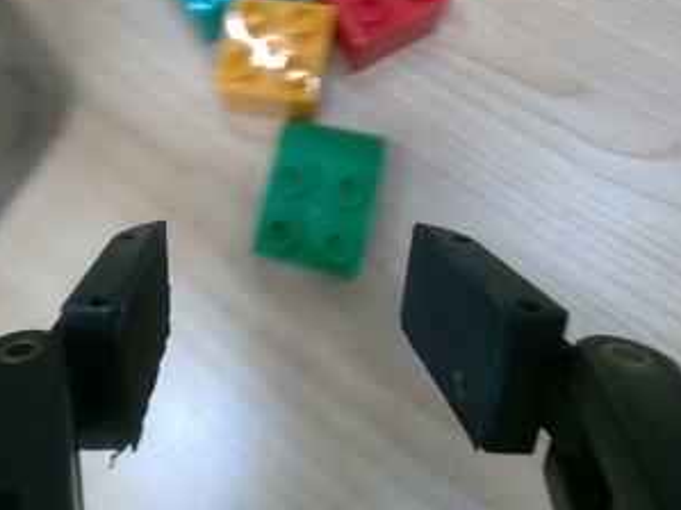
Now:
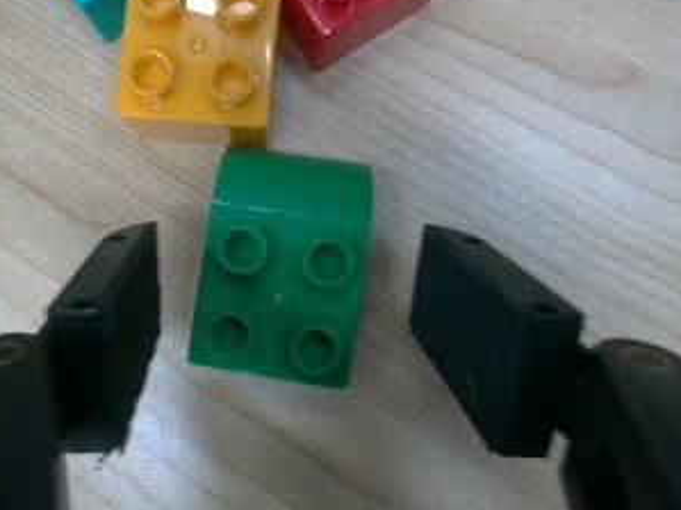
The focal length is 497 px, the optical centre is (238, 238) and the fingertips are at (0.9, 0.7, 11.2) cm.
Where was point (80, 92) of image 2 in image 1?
[189, 76]
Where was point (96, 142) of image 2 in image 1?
[197, 111]
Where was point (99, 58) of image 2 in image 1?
[203, 54]
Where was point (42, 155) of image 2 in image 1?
[157, 117]
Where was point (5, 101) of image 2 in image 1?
[136, 79]
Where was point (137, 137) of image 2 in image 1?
[226, 109]
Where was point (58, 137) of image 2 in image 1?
[170, 106]
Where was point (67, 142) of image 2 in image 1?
[176, 109]
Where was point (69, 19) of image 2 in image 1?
[185, 27]
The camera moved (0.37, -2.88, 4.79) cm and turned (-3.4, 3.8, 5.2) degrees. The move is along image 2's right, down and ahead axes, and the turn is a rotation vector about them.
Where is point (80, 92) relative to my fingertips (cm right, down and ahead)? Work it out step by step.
Same point in image 1: (189, 76)
Lens distortion: small
With the camera's turn undone = (189, 76) rotated by (3.4, -3.8, -5.2) degrees = (138, 48)
Shift in x = 138 − 80 = 58 px
Pixels from centre = 138 − 238 = -100 px
Depth = (focal length × move right − pixels from centre × move ahead) ÷ shift = (497 × 0.37 − (-100) × 4.79) ÷ 58 = (183.89 − (-479)) ÷ 58 = 662.89 ÷ 58 = 11.4 cm
Right of the camera = (x − centre x) × depth ÷ focal length = (80 − 238) × 11.4 ÷ 497 = -3.6 cm
Down from the camera = (y − centre y) × depth ÷ focal length = (92 − 238) × 11.4 ÷ 497 = -3.3 cm
Offset = (right, down, depth) − fingertips = (-3.6, -3.3, 11.4) − (0.9, 0.7, 11.2) = (-4.5, -4.0, 0.2) cm
If I closed now, would that point be between the fingertips? no
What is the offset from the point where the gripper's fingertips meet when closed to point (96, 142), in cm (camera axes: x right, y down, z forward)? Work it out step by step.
Same point in image 1: (197, 111)
Lens distortion: small
With the camera's turn undone = (197, 111) rotated by (3.4, -3.8, -5.2) degrees = (150, 84)
Shift in y = 84 − 142 = -58 px
Pixels from centre = 84 − 238 = -154 px
Depth = (focal length × move down − pixels from centre × move ahead) ÷ shift = (497 × (-2.88) − (-154) × 4.79) ÷ (-58) = (-1431.36 − (-737.66)) ÷ (-58) = -693.7 ÷ (-58) = 12.0 cm
Right of the camera = (x − centre x) × depth ÷ focal length = (96 − 238) × 12.0 ÷ 497 = -3.4 cm
Down from the camera = (y − centre y) × depth ÷ focal length = (142 − 238) × 12.0 ÷ 497 = -2.3 cm
Offset = (right, down, depth) − fingertips = (-3.4, -2.3, 12.0) − (0.9, 0.7, 11.2) = (-4.3, -3.0, 0.8) cm
If I closed now, would that point be between the fingertips? no
